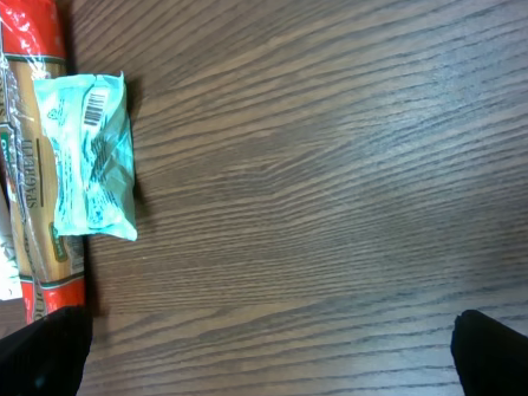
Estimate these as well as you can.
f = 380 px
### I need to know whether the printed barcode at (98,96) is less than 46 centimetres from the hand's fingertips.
Yes

